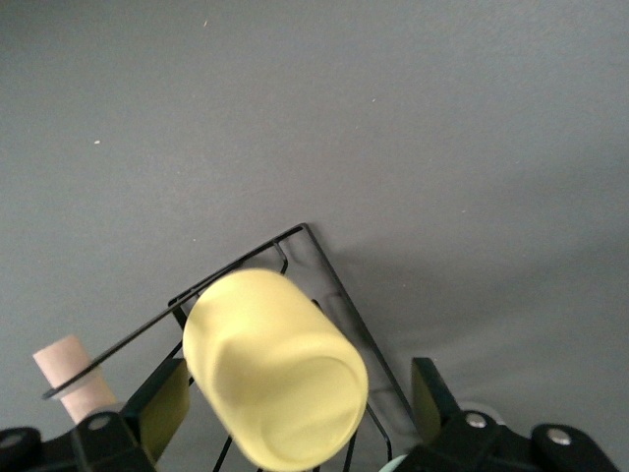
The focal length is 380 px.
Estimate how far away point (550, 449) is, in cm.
9.2
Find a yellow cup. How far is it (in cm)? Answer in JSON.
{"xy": [280, 376], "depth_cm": 14.4}
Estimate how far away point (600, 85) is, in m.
0.250
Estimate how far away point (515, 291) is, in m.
0.278
